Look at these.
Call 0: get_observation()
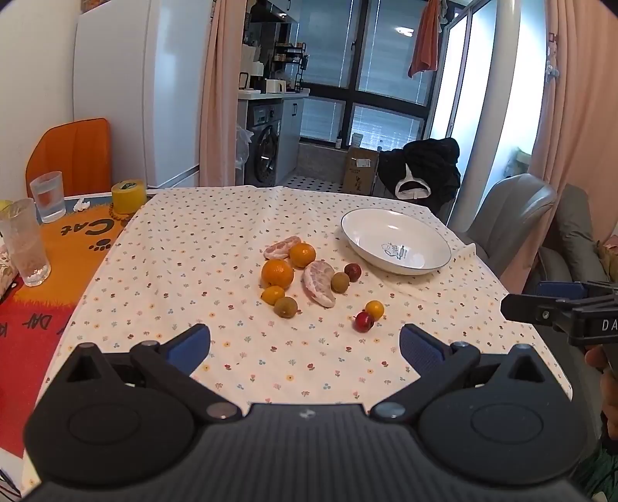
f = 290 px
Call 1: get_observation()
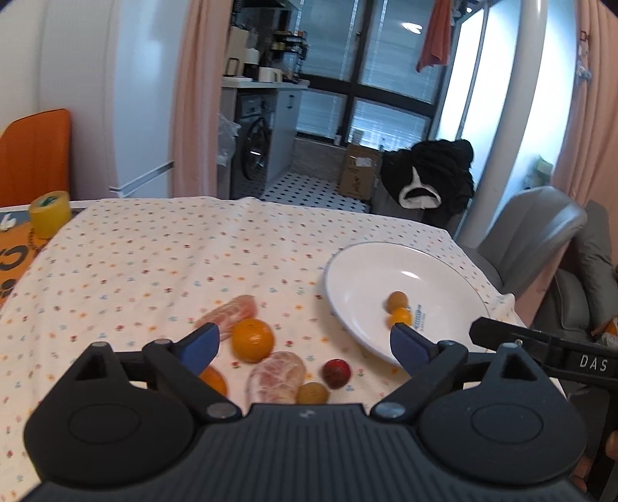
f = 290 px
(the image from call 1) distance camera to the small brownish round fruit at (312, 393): 20.7 cm
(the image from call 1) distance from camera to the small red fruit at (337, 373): 22.8 cm
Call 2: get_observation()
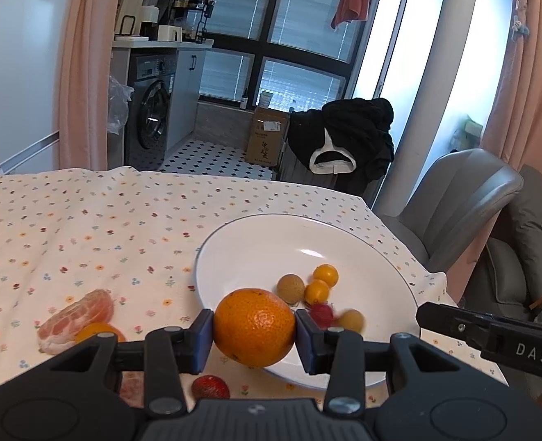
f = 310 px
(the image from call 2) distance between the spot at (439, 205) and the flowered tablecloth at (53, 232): 119.1 cm
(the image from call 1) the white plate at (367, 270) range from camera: 35.5 cm
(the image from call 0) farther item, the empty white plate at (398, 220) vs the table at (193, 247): the empty white plate
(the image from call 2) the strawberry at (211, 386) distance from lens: 16.7 cm
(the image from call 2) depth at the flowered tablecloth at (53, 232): 26.7 cm
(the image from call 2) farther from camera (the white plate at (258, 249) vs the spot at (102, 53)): the spot at (102, 53)
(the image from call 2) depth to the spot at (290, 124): 115.1 cm
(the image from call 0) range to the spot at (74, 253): 38.5 cm
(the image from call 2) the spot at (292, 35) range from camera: 229.0 cm
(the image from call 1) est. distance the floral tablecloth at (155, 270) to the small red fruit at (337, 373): 23.9 cm
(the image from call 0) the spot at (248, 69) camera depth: 155.4 cm
